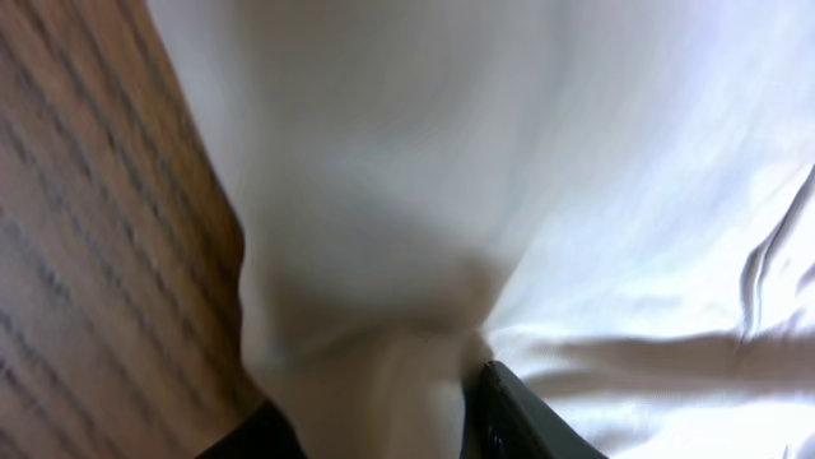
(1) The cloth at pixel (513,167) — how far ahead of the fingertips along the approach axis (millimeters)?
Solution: around 27 mm
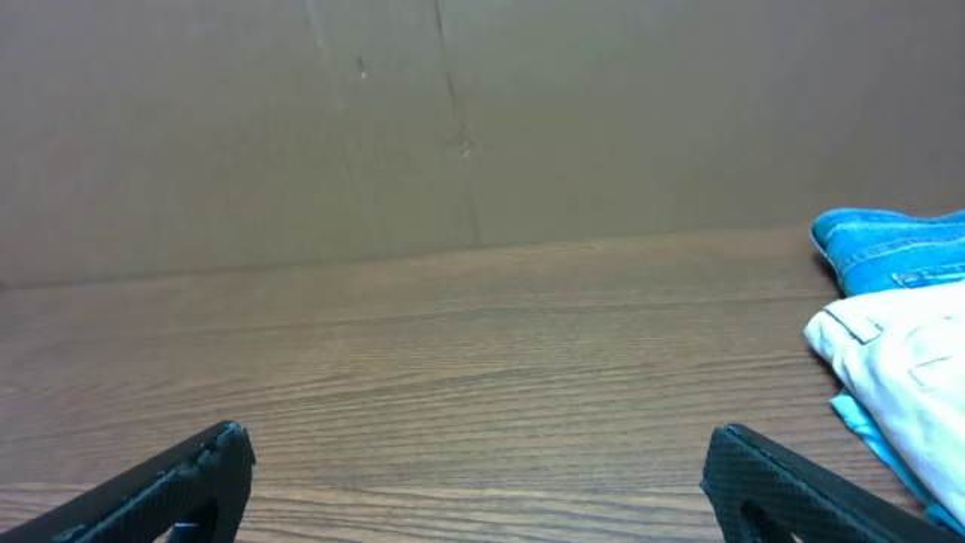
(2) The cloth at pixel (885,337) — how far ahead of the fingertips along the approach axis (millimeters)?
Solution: around 184 mm
